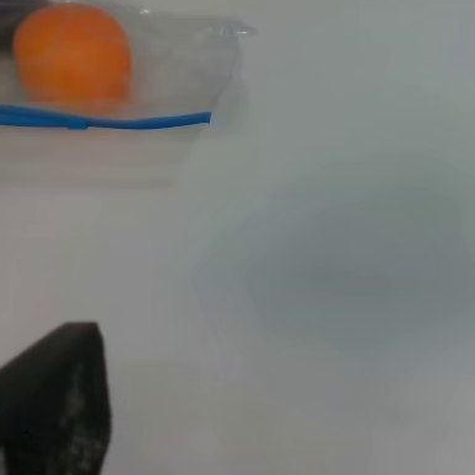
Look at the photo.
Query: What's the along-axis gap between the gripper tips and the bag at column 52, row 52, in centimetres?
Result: ~39.0 cm.
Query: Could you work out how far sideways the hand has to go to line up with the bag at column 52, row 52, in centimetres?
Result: Left 18.2 cm.
